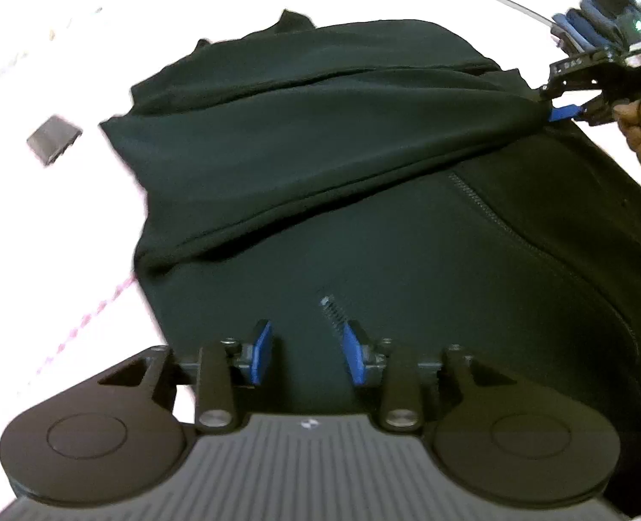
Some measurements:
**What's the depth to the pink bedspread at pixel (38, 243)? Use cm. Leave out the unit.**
24.9

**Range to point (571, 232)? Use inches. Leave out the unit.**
8.4

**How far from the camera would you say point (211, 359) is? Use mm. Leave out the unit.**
97

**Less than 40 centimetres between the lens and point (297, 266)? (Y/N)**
Y

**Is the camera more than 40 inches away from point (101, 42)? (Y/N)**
N

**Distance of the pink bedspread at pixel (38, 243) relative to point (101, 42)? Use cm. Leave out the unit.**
71.3

